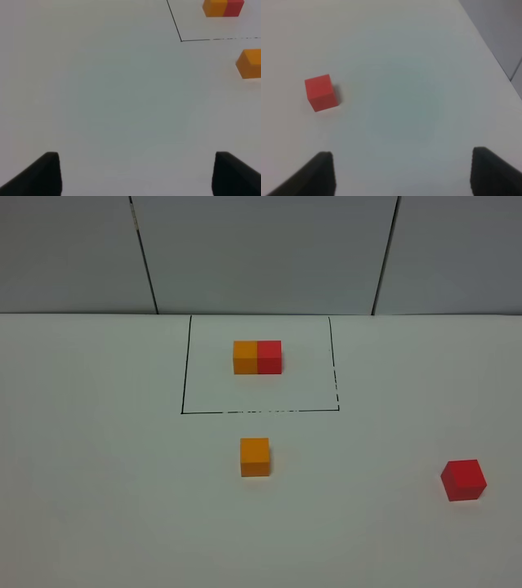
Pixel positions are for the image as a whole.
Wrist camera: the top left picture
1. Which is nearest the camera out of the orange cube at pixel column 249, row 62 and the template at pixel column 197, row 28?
The orange cube, I think.
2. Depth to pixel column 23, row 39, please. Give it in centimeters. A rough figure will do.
The camera is 51 cm from pixel column 23, row 39.
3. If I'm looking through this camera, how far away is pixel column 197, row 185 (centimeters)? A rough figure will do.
34 cm or so.
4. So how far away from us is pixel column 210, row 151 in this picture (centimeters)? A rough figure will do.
Pixel column 210, row 151 sits about 37 cm away.
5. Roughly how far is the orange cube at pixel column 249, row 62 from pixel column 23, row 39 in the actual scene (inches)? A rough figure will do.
Straight line: 17 in.
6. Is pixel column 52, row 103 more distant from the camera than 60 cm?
no
